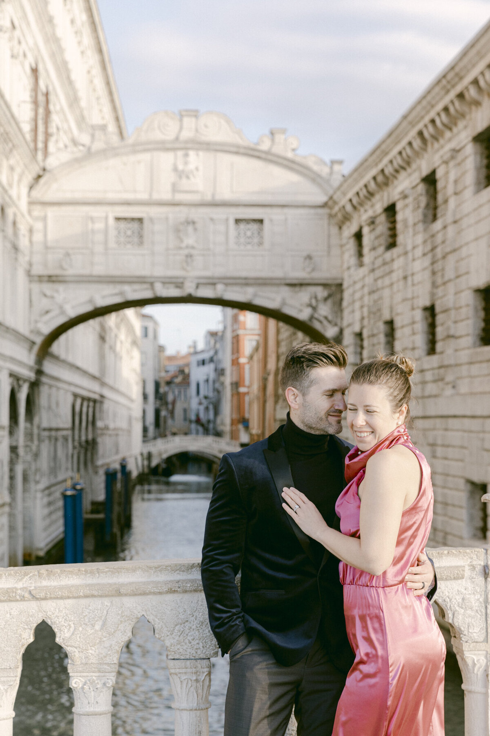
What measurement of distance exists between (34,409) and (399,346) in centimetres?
739

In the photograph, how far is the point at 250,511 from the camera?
7.13ft

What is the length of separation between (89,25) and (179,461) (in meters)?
42.4

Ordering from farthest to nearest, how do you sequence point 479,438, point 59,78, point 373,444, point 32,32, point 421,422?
point 59,78 > point 32,32 > point 421,422 > point 479,438 > point 373,444

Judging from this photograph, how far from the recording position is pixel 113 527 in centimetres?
1872

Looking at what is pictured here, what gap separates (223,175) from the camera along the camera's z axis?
51.6 ft

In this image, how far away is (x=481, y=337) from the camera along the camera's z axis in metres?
10.0

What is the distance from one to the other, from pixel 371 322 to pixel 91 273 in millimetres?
5540

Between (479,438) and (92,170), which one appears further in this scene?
(92,170)

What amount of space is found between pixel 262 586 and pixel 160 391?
70.0 metres

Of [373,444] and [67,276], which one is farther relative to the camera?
[67,276]

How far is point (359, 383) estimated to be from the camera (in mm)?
2064

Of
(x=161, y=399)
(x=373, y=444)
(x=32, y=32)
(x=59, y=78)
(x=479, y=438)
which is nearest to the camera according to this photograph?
(x=373, y=444)

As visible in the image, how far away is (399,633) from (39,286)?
14.4 m

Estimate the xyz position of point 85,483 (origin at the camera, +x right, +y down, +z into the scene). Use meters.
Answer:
(-4.83, 3.48, 24.06)

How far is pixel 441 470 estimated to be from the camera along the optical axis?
10859 millimetres

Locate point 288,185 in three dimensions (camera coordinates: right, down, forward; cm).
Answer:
(88, -366, 1588)

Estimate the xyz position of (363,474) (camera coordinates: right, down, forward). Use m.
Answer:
(0.31, 0.28, 2.07)

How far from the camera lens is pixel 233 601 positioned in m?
2.12

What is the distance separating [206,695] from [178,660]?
0.14m

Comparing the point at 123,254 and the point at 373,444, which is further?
the point at 123,254

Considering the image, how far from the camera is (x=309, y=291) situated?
16.0 meters

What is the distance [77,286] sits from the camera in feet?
51.1
